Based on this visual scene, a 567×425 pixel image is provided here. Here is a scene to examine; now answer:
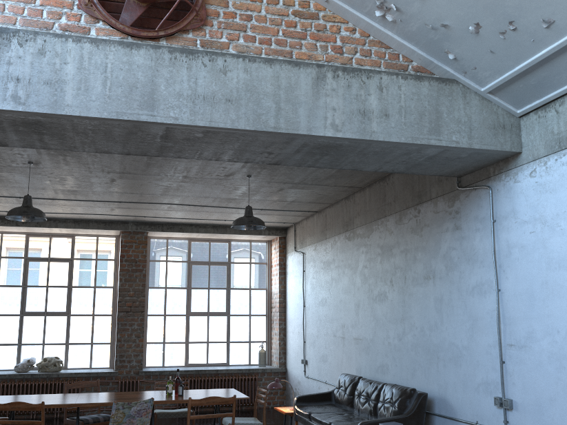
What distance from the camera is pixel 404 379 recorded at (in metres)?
7.98

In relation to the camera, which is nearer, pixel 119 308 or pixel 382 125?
pixel 382 125

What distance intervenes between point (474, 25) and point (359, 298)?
5363mm

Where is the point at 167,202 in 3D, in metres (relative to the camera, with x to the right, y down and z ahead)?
(-2.05, -0.18, 10.75)

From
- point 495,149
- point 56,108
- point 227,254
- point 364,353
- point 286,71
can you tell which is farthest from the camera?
point 227,254

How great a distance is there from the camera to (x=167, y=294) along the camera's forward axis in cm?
1366

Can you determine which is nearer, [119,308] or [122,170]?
[122,170]

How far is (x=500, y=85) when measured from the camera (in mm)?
5621

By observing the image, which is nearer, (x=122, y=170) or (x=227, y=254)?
(x=122, y=170)

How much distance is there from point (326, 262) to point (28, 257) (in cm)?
648

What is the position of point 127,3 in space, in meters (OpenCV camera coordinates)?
(-1.35, -1.80, 5.27)

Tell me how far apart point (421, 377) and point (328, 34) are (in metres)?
4.33

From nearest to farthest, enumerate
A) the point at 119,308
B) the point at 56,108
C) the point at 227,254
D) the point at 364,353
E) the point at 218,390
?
the point at 56,108 < the point at 218,390 < the point at 364,353 < the point at 119,308 < the point at 227,254

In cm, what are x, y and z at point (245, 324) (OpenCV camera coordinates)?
(-87, 258, 1403)

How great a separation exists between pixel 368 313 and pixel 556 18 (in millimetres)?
5532

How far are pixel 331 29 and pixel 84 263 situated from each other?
9463 millimetres

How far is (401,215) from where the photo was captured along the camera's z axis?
8270 millimetres

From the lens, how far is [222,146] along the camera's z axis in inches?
222

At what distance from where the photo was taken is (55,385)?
12.0m

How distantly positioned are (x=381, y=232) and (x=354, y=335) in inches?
73.5

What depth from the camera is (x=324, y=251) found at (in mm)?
11202

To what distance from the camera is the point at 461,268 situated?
22.2ft

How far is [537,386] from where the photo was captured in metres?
5.50
